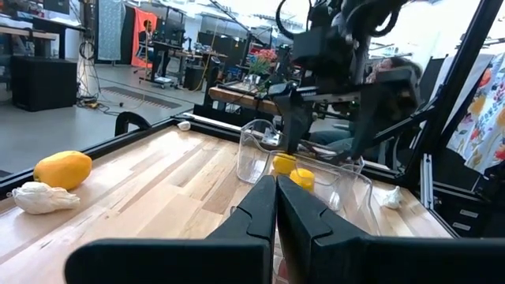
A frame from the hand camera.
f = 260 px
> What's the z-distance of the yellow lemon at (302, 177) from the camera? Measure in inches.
21.2
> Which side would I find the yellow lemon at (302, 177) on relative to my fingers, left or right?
right
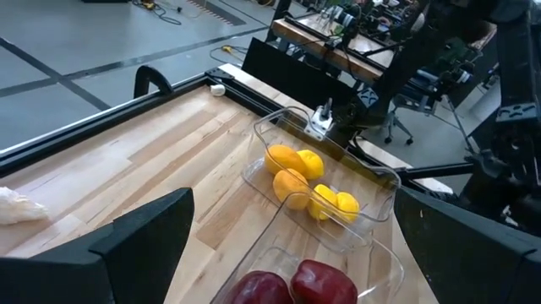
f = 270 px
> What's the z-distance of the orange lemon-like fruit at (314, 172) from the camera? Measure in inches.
21.0
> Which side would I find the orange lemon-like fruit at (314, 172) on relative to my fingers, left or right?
right
